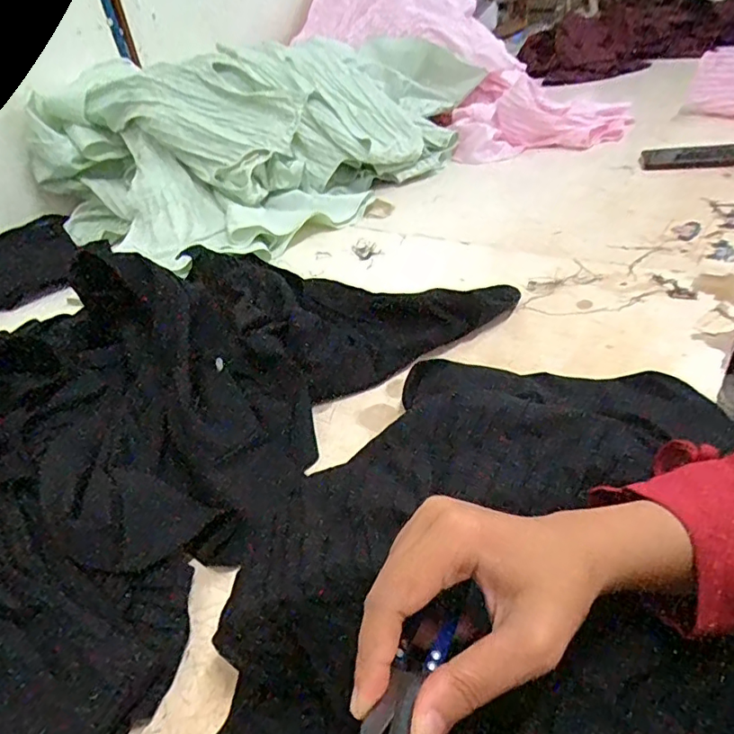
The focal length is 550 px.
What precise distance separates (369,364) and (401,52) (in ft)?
3.314

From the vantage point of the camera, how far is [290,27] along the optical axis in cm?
146.0

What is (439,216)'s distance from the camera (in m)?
0.905

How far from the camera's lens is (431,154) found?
1.087 meters

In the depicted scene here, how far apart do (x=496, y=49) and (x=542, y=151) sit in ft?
1.161

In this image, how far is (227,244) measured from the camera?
0.845m

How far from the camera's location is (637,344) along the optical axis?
0.572 meters

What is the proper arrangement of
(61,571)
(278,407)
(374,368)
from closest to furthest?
(61,571)
(278,407)
(374,368)

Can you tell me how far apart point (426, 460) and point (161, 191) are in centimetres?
77.5

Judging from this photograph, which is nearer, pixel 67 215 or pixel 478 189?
pixel 478 189

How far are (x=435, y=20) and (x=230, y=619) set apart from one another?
4.592ft

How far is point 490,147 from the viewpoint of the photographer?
1.132m

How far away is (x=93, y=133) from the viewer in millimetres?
1026

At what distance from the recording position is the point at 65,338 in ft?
1.865

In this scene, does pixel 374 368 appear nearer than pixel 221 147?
Yes

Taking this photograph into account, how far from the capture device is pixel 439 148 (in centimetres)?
110.1

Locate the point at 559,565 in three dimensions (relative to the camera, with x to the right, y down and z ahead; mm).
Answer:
(77, 80, 221)

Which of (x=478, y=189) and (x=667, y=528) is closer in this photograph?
(x=667, y=528)

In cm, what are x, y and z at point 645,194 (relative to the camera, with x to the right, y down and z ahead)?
(44.2, -27.3, 87.2)

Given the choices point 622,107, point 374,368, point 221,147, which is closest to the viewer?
point 374,368

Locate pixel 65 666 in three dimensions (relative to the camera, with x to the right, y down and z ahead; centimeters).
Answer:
(-18.8, 18.7, 34.3)

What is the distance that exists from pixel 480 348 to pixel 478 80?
0.998 meters

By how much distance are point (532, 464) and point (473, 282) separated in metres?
0.361
